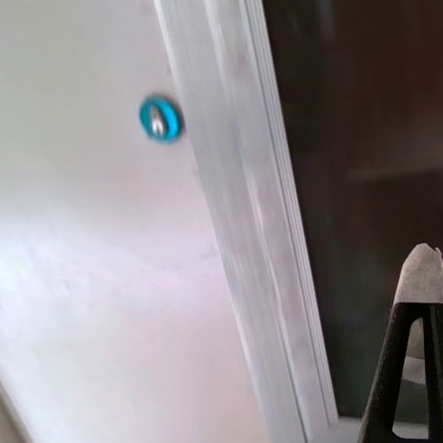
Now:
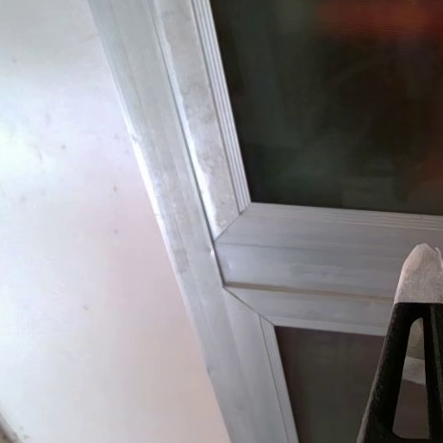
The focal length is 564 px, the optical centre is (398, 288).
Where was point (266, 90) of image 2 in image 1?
[353, 347]
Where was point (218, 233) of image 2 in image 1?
[311, 438]
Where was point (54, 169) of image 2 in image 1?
[163, 348]
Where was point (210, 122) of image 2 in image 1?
[310, 366]
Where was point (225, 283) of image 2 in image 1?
out of view
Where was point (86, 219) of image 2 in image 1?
[185, 386]
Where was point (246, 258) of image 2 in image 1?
out of view
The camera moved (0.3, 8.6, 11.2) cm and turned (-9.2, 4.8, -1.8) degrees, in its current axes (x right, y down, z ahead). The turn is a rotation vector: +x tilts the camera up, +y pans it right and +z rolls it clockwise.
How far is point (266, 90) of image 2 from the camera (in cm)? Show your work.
Same point in image 1: (353, 347)
Lens distortion: small
Corrected for the turn = (353, 347) rotated by (9.2, -4.8, 1.8) degrees = (305, 254)
Shift in y = 254 - 90 = 164 px
Pixels from centre = 254 - 288 = -34 px
Depth = (focal length · move down - pixels from centre · move ahead) / shift = (564 · 8.6 - (-34) · 11.2) / 164 = (4850.4 - (-380.8)) / 164 = 5231.2 / 164 = 31.9 cm
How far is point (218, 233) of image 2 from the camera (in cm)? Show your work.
Same point in image 1: (311, 438)
Lens distortion: small
Corrected for the turn = (311, 438) rotated by (9.2, -4.8, 1.8) degrees = (262, 342)
Shift in y = 342 - 233 = 109 px
Pixels from centre = 342 - 288 = 54 px
Depth = (focal length · move down - pixels from centre · move ahead) / shift = (564 · 8.6 - 54 · 11.2) / 109 = (4850.4 - 604.8) / 109 = 4245.6 / 109 = 39.0 cm
